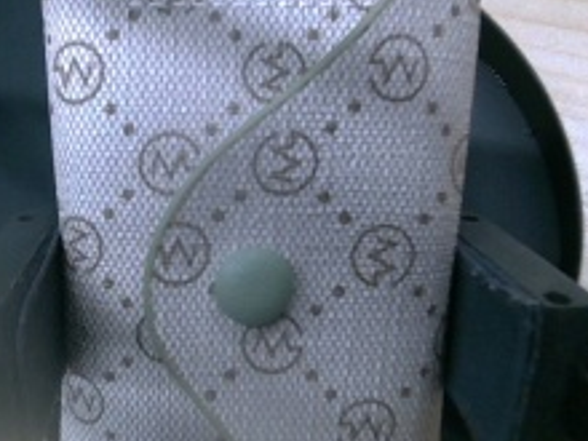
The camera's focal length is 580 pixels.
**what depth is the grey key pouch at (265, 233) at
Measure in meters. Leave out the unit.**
0.077

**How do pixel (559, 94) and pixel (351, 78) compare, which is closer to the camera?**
pixel (351, 78)

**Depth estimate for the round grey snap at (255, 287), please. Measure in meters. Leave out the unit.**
0.077

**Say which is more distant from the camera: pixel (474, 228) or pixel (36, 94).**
pixel (36, 94)

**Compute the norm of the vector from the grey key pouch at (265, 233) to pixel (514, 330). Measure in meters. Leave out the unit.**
0.032

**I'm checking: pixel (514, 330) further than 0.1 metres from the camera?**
No

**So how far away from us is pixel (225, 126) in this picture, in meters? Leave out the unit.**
0.074

